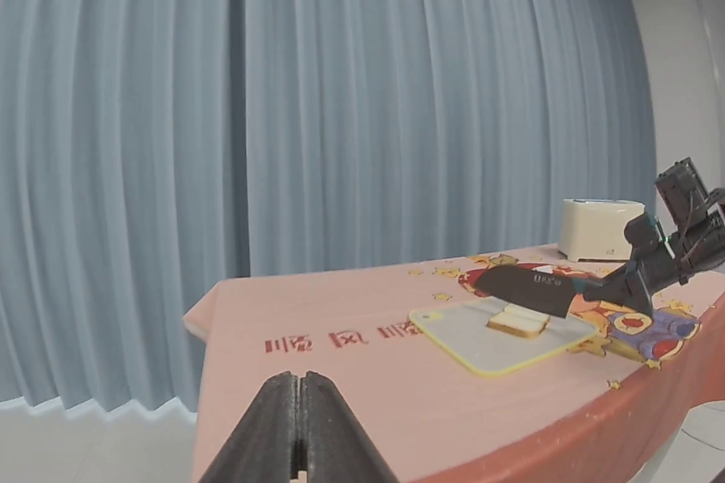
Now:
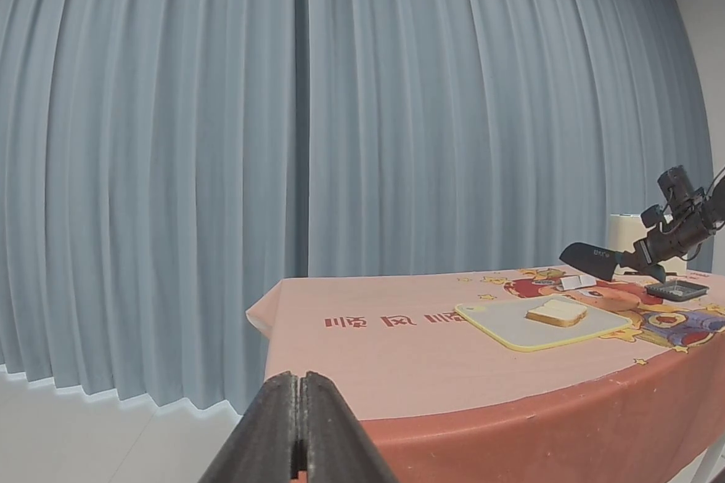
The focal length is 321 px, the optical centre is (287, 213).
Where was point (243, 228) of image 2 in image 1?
[177, 220]
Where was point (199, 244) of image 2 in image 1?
[131, 239]
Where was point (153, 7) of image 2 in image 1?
out of view
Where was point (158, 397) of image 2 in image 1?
[104, 401]
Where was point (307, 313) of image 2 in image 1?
[246, 329]
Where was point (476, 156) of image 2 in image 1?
[422, 136]
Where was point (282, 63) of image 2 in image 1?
[215, 37]
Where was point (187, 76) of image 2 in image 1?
[111, 53]
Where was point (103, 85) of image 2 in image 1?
[19, 67]
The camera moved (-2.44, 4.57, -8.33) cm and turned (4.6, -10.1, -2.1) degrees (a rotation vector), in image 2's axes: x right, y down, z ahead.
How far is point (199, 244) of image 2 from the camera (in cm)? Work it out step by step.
Same point in image 1: (131, 239)
Lens distortion: too large to triangulate
Estimated depth ≈ 130.2 cm
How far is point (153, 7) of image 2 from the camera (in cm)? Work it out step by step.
Same point in image 1: out of view, so can't triangulate
Estimated depth ≈ 128.8 cm
